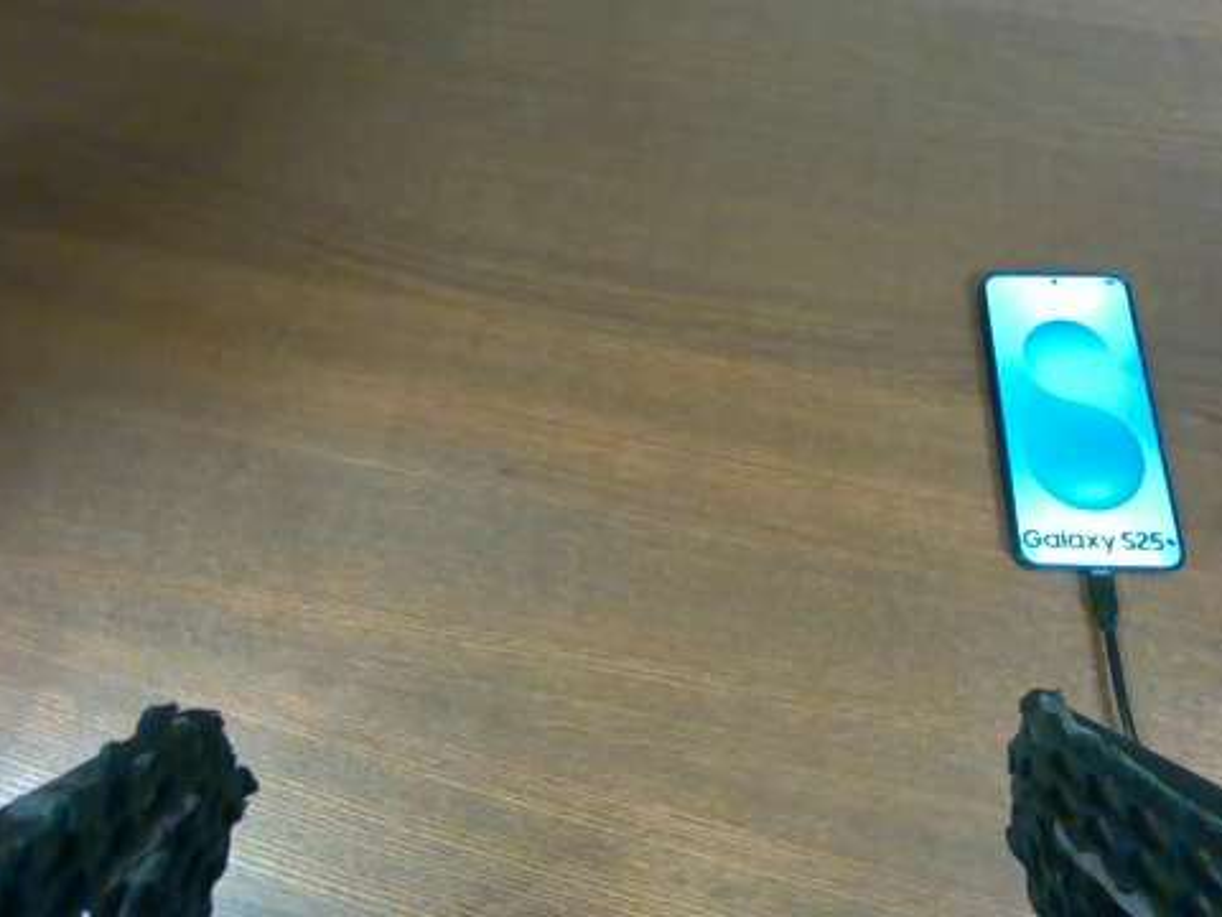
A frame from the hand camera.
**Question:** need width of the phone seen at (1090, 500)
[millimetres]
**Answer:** Around 79 mm.

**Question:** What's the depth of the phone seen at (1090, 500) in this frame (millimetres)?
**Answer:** Around 386 mm.

